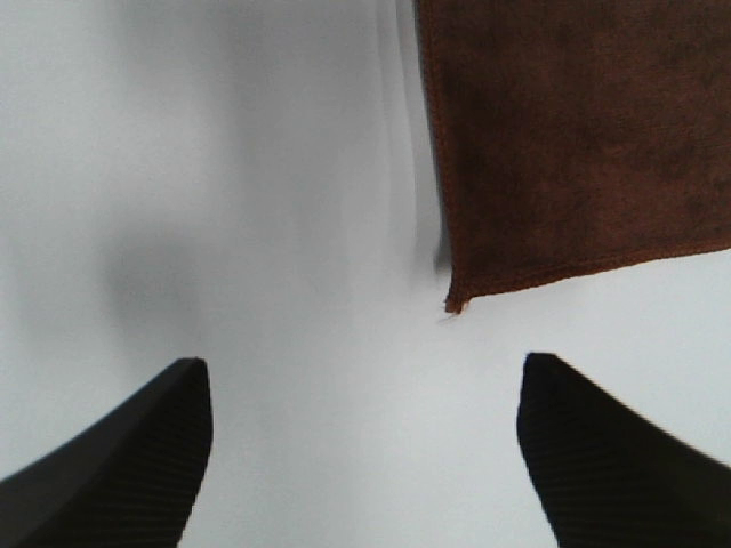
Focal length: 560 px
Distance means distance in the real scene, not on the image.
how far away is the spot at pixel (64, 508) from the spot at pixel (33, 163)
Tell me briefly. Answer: They're about 4.1 inches apart.
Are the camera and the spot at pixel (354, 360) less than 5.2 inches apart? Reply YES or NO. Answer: NO
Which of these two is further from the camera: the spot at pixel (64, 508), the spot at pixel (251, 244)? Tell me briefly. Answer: The spot at pixel (251, 244) is more distant.
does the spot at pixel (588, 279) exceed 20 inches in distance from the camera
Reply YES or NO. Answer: NO
